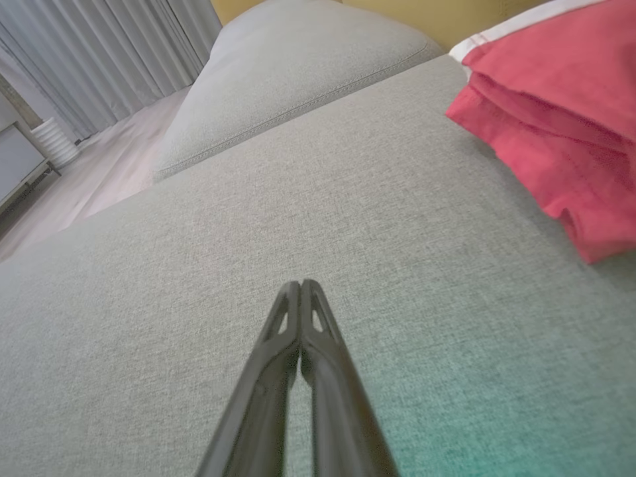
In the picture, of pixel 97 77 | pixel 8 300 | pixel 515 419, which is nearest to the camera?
pixel 515 419

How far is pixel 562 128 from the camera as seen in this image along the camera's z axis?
13.9cm

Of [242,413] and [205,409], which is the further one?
[205,409]

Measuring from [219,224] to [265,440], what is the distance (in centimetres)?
19.4

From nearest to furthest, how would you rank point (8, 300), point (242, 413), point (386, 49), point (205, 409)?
point (242, 413)
point (205, 409)
point (8, 300)
point (386, 49)

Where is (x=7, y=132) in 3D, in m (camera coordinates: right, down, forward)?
(-2.248, -0.776, 2.223)

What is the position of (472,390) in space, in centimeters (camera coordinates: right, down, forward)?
(5.4, 5.3, 11.3)

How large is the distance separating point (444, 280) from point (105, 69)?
160.10 inches

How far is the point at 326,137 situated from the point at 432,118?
0.08m

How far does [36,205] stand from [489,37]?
295.3cm

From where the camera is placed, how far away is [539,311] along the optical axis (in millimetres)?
125

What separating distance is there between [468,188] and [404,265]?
60mm

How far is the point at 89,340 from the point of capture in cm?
19.2

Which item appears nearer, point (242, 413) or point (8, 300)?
point (242, 413)

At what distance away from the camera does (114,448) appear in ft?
0.45

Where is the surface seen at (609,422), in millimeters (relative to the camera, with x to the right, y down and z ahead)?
(88, 55, 96)

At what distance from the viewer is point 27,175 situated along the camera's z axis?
2.27m

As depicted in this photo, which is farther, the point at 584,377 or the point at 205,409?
the point at 205,409

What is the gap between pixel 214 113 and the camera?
595 mm

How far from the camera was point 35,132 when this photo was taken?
101.69 inches

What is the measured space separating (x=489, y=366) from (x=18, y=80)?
4154mm

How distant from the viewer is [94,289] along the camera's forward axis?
232 mm

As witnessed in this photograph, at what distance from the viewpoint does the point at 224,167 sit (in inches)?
12.74
